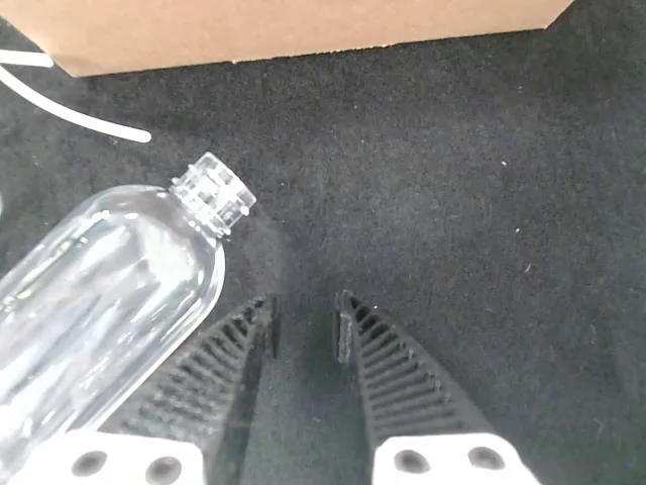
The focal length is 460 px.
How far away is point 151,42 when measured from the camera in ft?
0.46

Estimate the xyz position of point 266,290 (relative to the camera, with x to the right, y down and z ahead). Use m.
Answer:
(-0.017, 0.018, 0.156)

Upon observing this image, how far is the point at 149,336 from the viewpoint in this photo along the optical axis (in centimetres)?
14.2

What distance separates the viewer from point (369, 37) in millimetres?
156

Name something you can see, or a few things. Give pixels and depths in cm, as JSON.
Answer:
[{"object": "uncapped bottle", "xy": [112, 273], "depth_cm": 14.2}, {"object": "cardboard box", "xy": [284, 29], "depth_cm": 14.5}]

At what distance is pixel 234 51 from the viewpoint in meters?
0.15

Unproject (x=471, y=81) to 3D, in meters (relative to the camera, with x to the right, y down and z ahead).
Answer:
(0.055, -0.055, 0.162)

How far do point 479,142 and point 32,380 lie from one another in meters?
0.16

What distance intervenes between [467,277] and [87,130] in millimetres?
140

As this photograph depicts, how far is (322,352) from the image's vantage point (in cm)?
15.6

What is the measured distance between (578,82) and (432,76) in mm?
52

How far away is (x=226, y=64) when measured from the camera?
16.0cm

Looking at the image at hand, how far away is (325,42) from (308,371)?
111mm

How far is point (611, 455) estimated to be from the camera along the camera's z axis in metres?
0.15

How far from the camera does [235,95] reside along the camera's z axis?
16.0 cm
